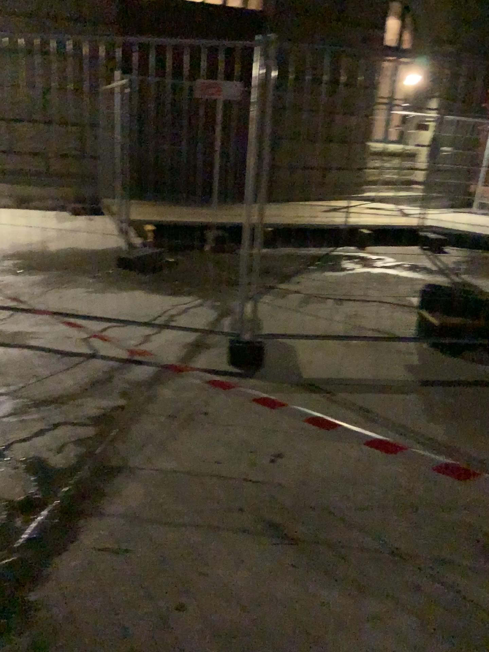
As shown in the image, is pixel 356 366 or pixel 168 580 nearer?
pixel 168 580

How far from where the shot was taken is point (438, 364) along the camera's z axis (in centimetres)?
365

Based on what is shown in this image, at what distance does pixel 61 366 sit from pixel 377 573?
221 cm

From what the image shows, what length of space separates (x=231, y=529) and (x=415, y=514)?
74 centimetres

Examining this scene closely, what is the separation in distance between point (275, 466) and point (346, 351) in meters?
1.50

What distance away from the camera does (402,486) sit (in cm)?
235

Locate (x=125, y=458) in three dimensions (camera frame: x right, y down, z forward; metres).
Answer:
(-0.53, 0.63, 2.43)

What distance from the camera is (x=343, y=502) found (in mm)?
2215

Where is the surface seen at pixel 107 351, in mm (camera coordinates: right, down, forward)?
(-906, 216, 3594)

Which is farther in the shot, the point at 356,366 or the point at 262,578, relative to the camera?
the point at 356,366

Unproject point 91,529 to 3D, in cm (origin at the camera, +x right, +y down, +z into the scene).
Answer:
(-55, 77, 197)

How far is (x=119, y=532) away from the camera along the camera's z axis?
1.97 meters

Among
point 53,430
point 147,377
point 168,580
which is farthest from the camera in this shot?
point 147,377

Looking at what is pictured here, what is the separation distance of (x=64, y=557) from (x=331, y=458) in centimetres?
124

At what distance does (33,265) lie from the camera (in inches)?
149

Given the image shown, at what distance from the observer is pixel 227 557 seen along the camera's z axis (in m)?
1.87

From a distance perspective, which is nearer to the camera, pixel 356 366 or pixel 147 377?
pixel 147 377

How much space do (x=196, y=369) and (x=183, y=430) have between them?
2.44 ft

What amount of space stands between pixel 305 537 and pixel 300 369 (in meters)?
1.61

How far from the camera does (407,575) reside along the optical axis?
1851mm

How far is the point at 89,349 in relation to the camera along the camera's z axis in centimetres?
359

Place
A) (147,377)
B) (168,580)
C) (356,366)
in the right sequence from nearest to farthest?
(168,580)
(147,377)
(356,366)

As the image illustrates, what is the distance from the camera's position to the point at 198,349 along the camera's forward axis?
3.70 meters
